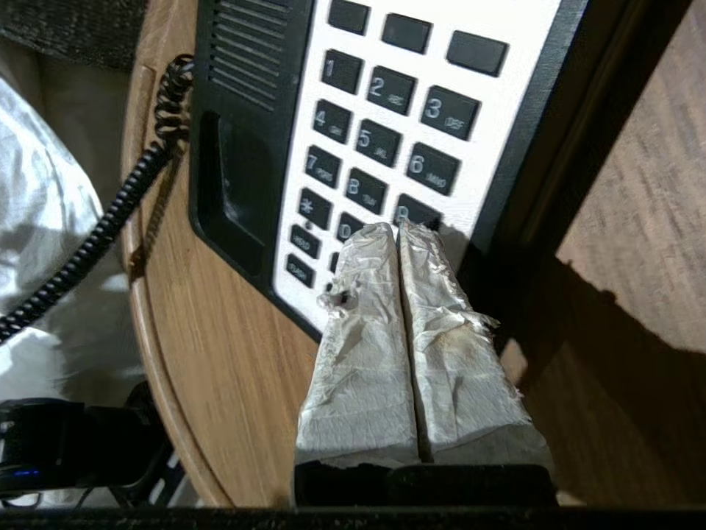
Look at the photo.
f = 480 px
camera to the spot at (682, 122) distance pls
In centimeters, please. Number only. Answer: 12.4
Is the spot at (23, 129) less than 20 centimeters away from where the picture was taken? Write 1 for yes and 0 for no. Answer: 0
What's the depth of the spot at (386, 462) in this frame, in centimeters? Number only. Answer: 6.8
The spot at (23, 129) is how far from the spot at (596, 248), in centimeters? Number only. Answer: 46.9
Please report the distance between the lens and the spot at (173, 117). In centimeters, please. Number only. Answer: 27.8
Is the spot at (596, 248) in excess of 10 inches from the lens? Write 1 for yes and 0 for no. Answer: 0
